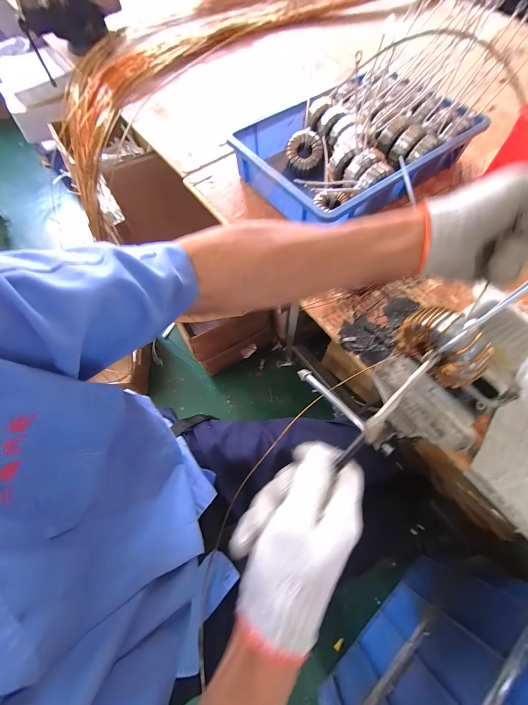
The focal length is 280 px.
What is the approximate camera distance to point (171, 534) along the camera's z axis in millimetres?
331

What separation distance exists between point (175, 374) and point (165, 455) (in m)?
0.91

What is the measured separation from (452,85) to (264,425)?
709 mm

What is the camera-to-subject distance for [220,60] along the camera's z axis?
0.82 metres

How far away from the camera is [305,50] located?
0.87 metres

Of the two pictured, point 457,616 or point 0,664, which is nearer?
point 0,664

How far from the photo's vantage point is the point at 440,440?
0.27 meters

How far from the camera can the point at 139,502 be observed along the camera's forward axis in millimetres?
331

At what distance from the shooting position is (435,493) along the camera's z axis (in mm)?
898

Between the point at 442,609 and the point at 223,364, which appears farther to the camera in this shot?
the point at 223,364

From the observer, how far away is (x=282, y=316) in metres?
1.02

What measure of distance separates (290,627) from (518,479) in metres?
0.34

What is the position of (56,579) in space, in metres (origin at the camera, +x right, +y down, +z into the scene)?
(-0.156, 0.171, 0.212)

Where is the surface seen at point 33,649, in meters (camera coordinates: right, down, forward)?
(-0.144, 0.186, 0.175)

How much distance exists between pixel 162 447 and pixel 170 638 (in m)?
0.20

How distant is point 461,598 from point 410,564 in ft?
0.81

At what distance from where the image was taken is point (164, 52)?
772 millimetres

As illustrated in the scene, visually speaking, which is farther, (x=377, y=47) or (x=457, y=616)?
(x=377, y=47)

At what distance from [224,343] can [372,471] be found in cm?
67.9

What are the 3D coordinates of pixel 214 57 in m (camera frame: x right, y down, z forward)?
(-0.144, -0.850, 0.809)

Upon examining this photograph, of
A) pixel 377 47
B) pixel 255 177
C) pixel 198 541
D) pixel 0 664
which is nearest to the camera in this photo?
pixel 0 664

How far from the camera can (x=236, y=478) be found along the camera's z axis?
1.471 feet

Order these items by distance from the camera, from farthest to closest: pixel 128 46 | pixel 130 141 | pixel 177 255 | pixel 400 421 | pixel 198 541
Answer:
pixel 130 141, pixel 128 46, pixel 198 541, pixel 400 421, pixel 177 255
